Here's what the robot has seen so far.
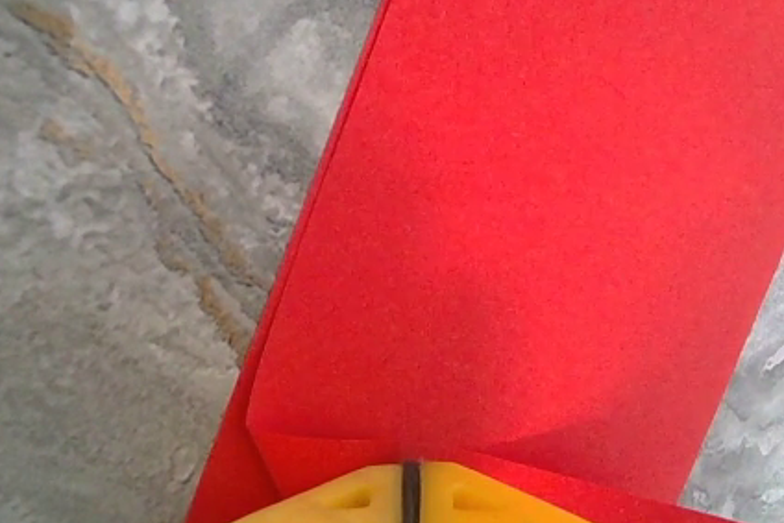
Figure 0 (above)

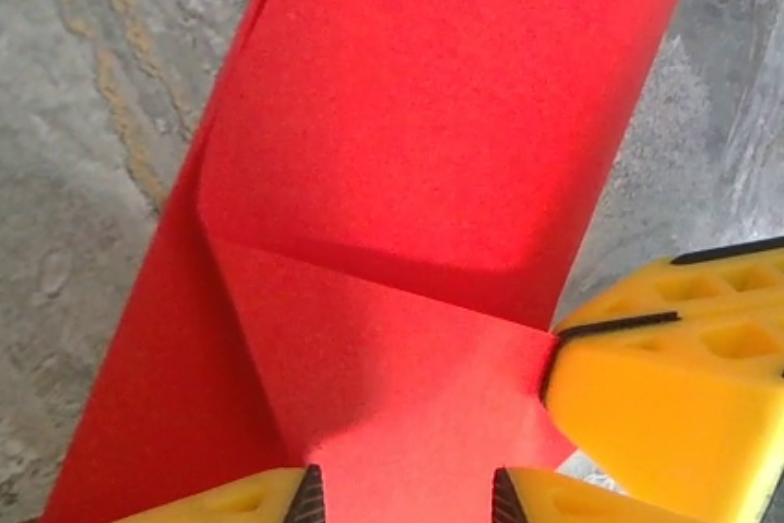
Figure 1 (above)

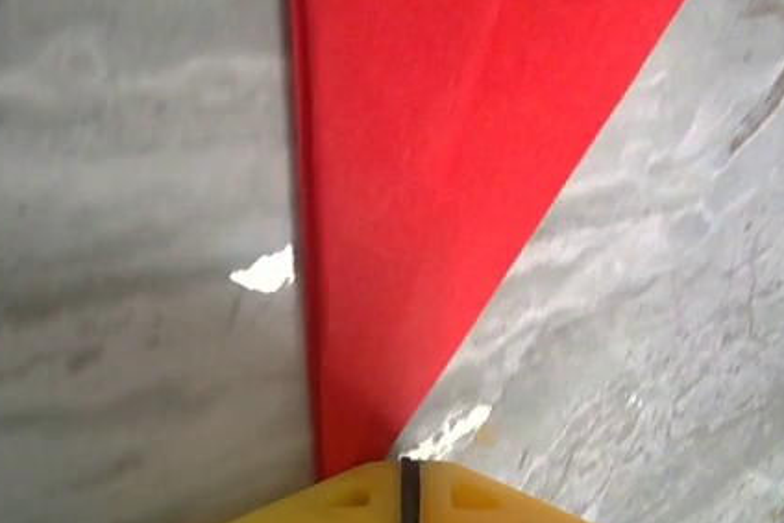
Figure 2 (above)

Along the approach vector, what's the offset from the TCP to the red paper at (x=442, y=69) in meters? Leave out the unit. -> 0.012
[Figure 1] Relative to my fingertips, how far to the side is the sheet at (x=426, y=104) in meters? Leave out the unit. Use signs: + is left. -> -0.002
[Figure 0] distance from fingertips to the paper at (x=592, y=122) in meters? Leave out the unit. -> 0.055
